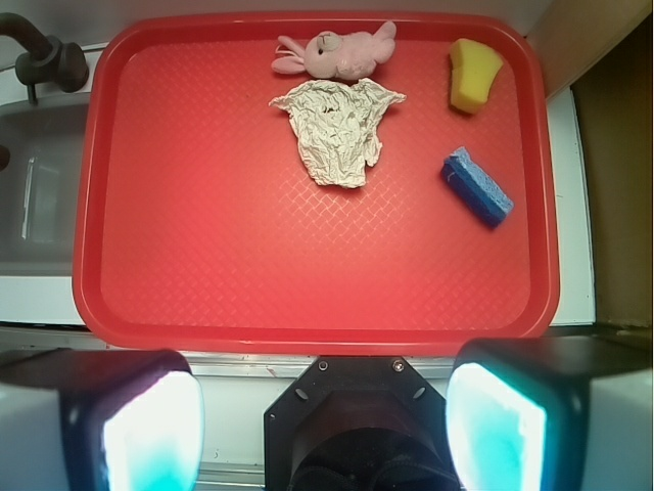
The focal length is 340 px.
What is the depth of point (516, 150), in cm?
29.9
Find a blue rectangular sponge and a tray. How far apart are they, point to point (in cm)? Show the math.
Blue rectangular sponge: pixel (477, 186), depth ≈ 27.5 cm
Tray: pixel (205, 266), depth ≈ 29.5 cm
Difference in the image plane ≈ 24.0 cm
Depth difference = 29.5 - 27.5 = 2.0 cm
Straight-line distance = √(difference in the image plane² + depth difference²) = √(24.0² + 2.0²) = 24.1 cm
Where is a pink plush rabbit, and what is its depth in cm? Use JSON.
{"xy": [334, 49], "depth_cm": 29.2}
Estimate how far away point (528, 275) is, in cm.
28.8
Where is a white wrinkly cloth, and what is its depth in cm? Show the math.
Location: (337, 125)
Edge pixels: (272, 100), (380, 148)
Span in pixels = √((380 - 272)² + (148 - 100)²) = 118 px
True span ≈ 10.5 cm
Distance = focal length · true span / span in pixels = 340 · 10.5 / 118 = 30.3 cm
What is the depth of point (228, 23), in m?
0.30
